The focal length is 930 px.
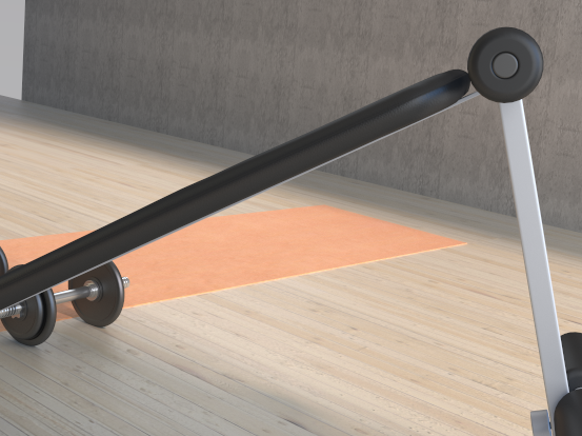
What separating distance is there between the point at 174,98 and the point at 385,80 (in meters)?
1.60

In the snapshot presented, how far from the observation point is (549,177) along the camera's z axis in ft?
12.7

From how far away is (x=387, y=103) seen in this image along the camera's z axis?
1081 mm

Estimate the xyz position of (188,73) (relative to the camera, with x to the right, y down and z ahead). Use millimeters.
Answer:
(-592, -843, 5463)

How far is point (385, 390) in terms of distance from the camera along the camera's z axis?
6.38ft

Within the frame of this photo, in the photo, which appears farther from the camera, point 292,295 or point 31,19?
point 31,19

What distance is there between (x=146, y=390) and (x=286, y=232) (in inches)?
60.0

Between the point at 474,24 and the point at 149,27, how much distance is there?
2321mm

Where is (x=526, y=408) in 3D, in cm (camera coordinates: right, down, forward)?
(49, 39, 191)

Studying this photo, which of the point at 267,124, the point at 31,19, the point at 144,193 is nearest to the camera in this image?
the point at 144,193

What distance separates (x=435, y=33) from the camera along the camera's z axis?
4.23 m

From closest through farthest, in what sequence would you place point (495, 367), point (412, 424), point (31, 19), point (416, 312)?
1. point (412, 424)
2. point (495, 367)
3. point (416, 312)
4. point (31, 19)

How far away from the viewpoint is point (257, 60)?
16.6ft

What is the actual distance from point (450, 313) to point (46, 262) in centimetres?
152

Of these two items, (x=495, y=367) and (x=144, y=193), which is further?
(x=144, y=193)

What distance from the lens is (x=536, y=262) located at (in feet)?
3.97

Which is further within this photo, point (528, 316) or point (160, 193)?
point (160, 193)

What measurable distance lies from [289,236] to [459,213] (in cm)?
104

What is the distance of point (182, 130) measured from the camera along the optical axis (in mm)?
5544

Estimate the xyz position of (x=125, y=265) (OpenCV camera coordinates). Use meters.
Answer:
(-0.47, 0.14, 2.70)

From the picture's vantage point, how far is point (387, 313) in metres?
2.48

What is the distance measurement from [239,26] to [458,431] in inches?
146

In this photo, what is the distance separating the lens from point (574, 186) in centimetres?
381
